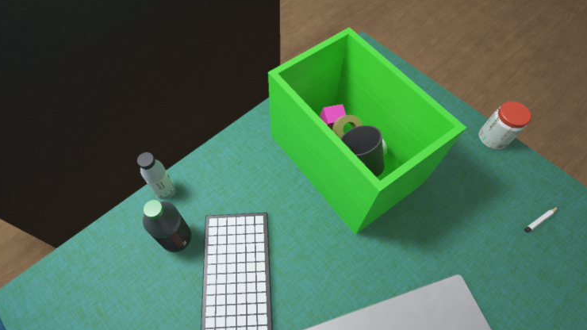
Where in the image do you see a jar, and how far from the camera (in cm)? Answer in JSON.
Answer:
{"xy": [504, 124], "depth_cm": 81.9}

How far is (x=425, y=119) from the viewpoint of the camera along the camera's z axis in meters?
0.70

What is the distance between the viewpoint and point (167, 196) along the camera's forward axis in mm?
798

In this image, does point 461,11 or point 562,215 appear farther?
point 461,11

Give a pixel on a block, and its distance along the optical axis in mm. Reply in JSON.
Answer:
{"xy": [331, 114], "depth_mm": 811}

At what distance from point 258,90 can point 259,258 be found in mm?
982

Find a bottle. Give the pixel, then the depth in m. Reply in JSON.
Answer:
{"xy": [166, 225], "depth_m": 0.651}

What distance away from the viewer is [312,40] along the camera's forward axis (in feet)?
6.24

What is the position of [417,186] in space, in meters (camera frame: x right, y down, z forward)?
(0.265, 0.045, 0.820)

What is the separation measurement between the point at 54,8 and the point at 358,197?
2.453 feet

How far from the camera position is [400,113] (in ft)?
2.48

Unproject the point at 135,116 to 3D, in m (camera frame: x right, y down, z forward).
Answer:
(-0.503, -0.155, 1.165)

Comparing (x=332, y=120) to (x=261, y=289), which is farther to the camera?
(x=332, y=120)

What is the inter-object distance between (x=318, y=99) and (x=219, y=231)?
0.38 metres

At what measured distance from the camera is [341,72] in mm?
848

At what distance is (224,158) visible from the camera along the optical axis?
2.820ft

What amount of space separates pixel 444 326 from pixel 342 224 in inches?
10.07

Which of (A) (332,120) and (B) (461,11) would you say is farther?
(B) (461,11)

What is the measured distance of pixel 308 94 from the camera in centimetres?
83.2

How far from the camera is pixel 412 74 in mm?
993

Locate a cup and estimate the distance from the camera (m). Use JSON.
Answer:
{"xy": [363, 143], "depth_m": 0.755}
